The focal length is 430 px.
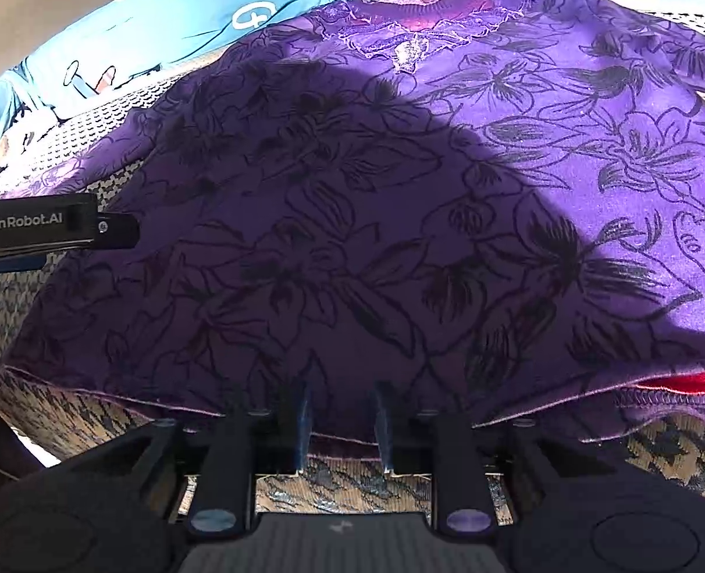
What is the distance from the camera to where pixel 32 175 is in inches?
19.55

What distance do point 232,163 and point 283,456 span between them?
0.259 metres

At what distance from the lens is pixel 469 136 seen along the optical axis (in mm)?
251

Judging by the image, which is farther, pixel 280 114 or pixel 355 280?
pixel 280 114

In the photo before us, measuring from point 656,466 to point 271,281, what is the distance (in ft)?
0.637

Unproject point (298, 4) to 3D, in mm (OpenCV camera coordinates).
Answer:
(-72, -392, 509)

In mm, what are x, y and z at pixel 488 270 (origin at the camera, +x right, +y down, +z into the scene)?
(59, -7, 180)

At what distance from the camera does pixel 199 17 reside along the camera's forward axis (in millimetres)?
548

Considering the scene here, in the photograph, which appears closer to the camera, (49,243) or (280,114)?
(49,243)

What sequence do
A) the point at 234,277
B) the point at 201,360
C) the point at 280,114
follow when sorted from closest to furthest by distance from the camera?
1. the point at 201,360
2. the point at 234,277
3. the point at 280,114

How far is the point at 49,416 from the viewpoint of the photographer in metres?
0.259

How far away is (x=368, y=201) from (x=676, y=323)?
0.165 meters

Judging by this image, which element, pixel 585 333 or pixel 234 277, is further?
pixel 234 277

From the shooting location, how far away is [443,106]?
28.0cm

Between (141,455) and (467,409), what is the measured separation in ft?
0.372

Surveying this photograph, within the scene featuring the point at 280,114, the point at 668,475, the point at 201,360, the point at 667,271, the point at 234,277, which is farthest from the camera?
the point at 280,114

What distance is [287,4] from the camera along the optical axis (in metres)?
0.512

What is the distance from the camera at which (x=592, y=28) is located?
315 millimetres

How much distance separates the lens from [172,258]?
0.805 ft

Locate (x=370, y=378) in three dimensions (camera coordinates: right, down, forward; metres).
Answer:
(0.007, 0.036, 0.168)

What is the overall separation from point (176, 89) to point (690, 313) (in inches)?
20.43

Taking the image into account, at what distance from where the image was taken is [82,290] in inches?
9.95

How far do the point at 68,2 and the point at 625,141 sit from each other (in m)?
1.861
